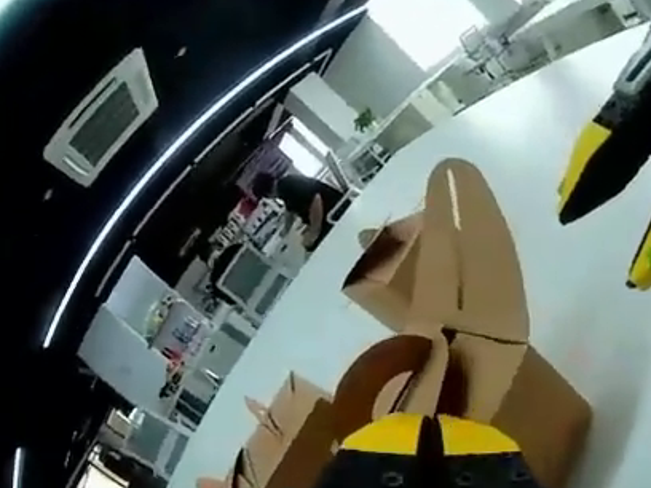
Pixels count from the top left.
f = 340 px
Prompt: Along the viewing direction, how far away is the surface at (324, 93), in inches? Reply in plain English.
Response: Looking through the camera, the surface at (324, 93) is about 202.9 inches away.

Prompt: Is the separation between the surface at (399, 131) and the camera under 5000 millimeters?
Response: Yes

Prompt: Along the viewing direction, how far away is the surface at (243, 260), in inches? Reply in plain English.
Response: The distance between the lens and the surface at (243, 260) is 103.4 inches.

